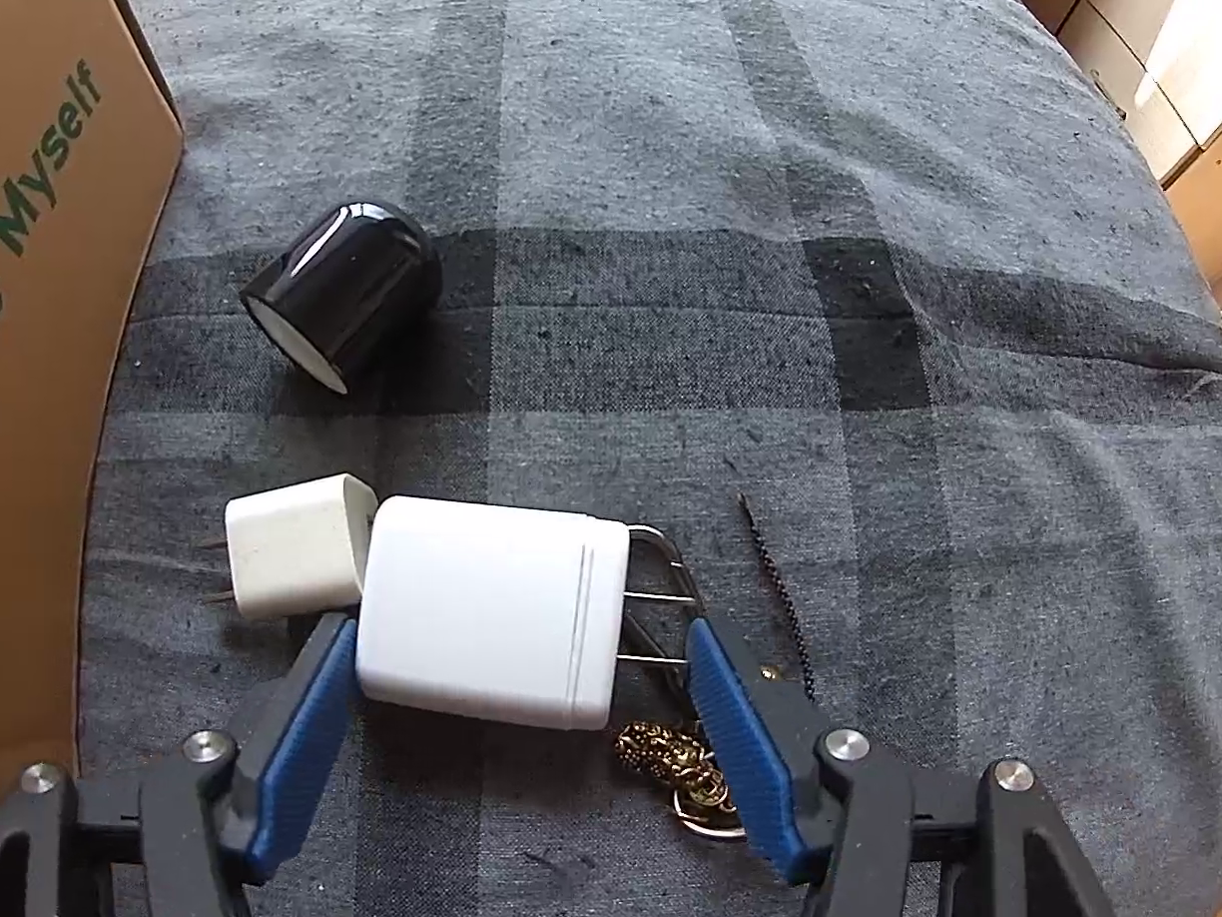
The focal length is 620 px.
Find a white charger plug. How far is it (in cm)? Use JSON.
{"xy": [491, 610], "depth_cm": 11.3}
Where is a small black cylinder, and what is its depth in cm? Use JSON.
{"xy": [358, 273], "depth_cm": 12.9}
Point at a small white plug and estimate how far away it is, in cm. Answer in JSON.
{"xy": [298, 543], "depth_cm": 11.8}
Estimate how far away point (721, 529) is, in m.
0.135
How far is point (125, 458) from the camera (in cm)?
14.4
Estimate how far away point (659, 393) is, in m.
0.144
